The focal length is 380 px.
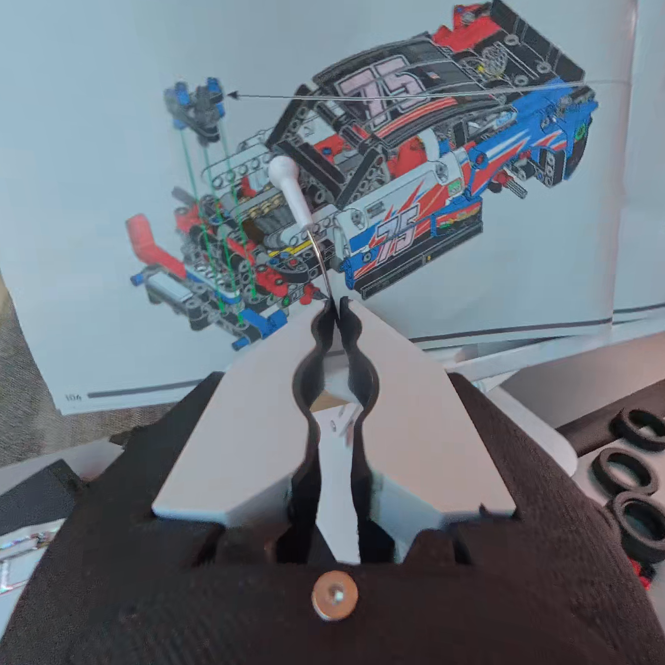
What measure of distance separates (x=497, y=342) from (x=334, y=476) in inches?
7.18

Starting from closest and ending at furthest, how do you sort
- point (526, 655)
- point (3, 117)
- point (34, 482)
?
point (526, 655)
point (3, 117)
point (34, 482)

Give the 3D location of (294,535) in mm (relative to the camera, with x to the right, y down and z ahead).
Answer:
(-26, 145, 265)

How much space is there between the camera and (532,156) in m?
0.155

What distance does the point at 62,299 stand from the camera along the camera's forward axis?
0.419 ft

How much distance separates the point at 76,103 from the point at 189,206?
0.042m

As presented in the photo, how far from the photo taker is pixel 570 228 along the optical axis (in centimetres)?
16.6

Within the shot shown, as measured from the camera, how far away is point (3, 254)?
123 mm

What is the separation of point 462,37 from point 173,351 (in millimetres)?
155

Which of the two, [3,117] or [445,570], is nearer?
[445,570]

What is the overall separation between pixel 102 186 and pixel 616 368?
49.5cm

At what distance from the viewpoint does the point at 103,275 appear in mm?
127

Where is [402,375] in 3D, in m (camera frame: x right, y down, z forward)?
(0.018, 0.011, 0.095)

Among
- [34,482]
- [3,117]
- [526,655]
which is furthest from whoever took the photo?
[34,482]

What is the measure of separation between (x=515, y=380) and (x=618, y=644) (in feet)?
1.246

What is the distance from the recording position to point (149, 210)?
12.7 centimetres

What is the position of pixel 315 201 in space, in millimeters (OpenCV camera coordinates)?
(-6, -48, 140)

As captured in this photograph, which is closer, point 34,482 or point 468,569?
point 468,569

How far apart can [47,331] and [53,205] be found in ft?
0.137

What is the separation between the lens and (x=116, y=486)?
0.068 m

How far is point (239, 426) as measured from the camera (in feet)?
0.264

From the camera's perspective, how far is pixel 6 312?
159.5 cm

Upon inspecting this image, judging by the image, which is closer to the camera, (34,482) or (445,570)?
(445,570)
